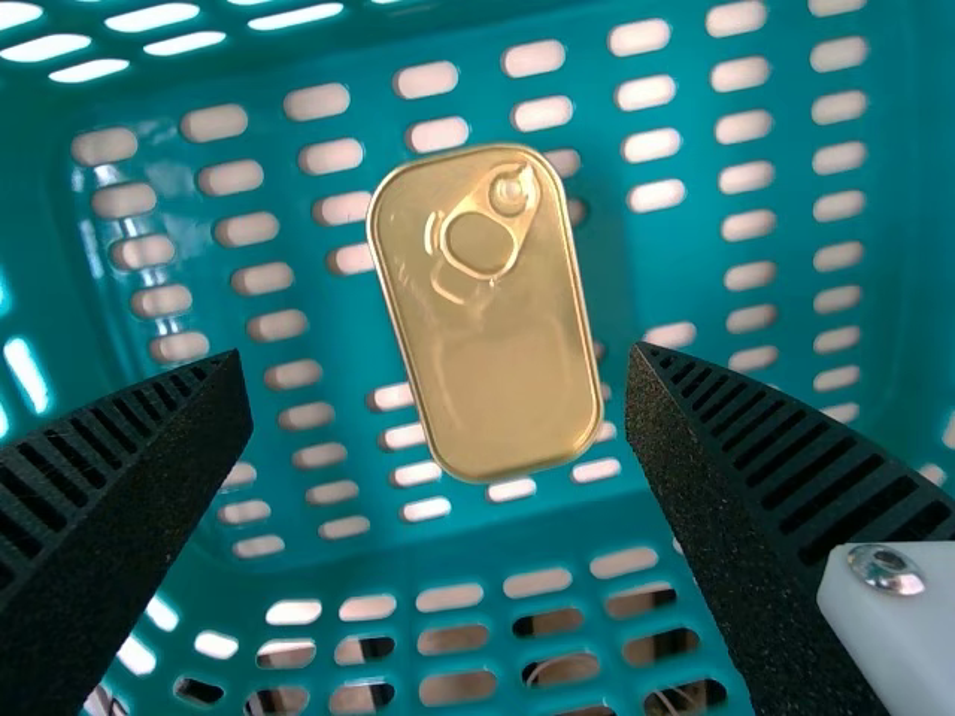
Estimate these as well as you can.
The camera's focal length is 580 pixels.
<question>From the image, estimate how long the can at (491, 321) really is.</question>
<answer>9.7 cm</answer>
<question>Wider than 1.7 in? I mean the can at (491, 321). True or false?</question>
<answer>true</answer>
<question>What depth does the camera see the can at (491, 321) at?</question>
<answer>16.7 cm</answer>
